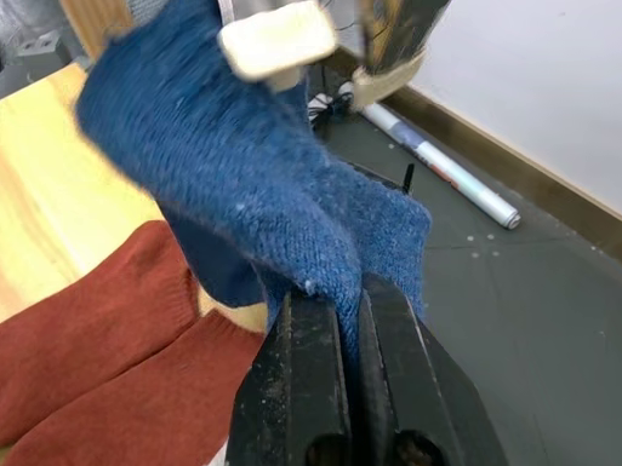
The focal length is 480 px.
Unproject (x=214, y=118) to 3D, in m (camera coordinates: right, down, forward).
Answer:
(-0.022, -0.026, 0.106)

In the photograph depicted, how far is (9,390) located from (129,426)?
76 mm

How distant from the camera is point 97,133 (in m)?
0.11

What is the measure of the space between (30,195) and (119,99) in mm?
318

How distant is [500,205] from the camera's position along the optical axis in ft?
3.55

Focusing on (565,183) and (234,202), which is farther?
(565,183)

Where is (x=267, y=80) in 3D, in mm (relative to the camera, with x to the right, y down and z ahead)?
(-10, -37, 114)

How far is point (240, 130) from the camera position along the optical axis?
0.349 ft

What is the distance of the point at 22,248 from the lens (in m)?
0.34

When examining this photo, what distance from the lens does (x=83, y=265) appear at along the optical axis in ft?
1.07

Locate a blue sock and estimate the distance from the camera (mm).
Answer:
(261,203), 94 mm

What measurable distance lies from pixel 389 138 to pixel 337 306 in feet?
4.11

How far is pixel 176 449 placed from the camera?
0.850 feet

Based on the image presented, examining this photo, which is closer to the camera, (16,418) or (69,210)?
(16,418)

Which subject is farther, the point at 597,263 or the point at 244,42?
the point at 597,263

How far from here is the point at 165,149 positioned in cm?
10.4

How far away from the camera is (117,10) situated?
43.6 cm

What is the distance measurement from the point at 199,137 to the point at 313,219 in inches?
1.29
